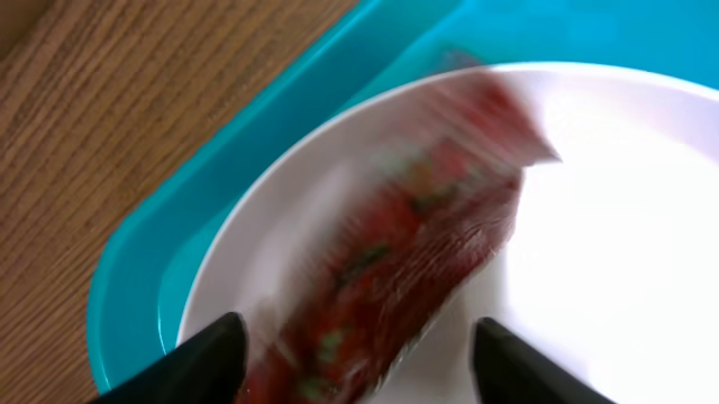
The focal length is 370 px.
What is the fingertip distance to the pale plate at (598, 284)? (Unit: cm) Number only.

6.8

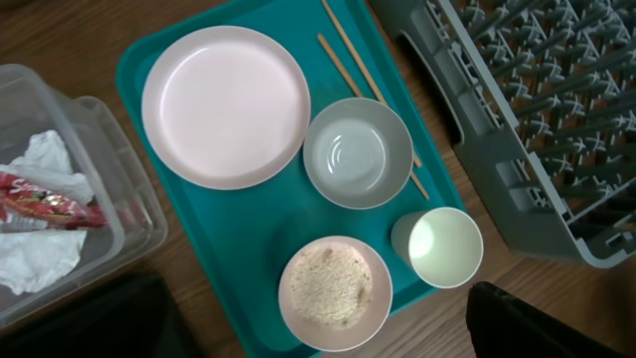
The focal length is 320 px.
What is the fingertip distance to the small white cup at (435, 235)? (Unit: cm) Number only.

29.5

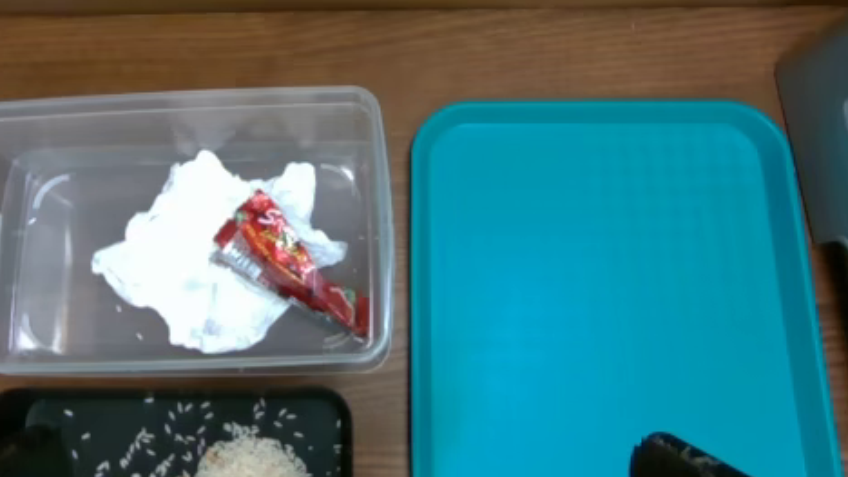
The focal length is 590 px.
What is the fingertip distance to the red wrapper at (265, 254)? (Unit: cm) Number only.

34.0

